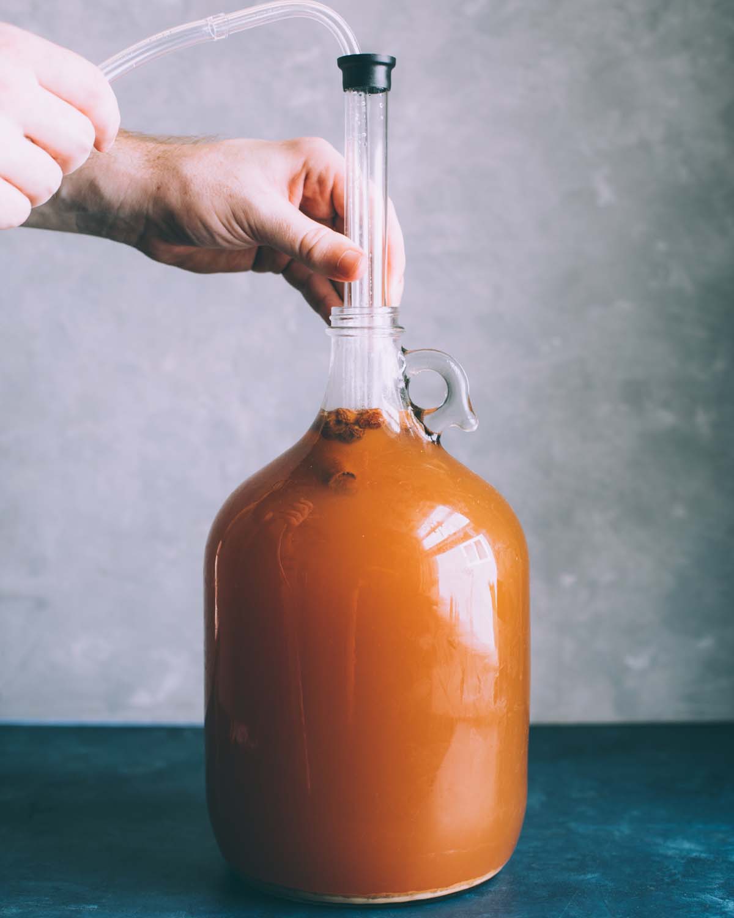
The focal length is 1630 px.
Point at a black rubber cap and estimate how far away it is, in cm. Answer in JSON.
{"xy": [366, 71], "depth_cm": 83.7}
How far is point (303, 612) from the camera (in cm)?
79.2
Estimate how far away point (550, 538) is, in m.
1.22
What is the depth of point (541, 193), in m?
1.20
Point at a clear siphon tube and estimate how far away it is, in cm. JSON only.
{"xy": [366, 192], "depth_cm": 86.1}
